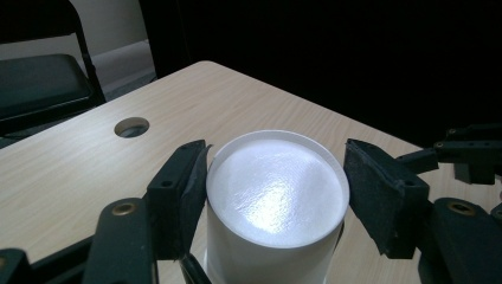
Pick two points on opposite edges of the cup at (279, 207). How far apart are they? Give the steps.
Actual size: about 4.8 cm
Opposite edges: (207, 207), (347, 207)
Apparent size = 347 - 207 = 140 px
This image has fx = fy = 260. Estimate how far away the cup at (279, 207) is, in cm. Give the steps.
Distance = focal length * actual size / apparent size = 260 * 4.8 / 140 = 8.9 cm
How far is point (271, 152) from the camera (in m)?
0.110
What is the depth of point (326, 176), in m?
0.097
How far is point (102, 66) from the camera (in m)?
1.567
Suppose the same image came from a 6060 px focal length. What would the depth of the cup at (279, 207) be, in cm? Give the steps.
Distance = focal length * actual size / apparent size = 6060 * 4.8 / 140 = 207.8 cm
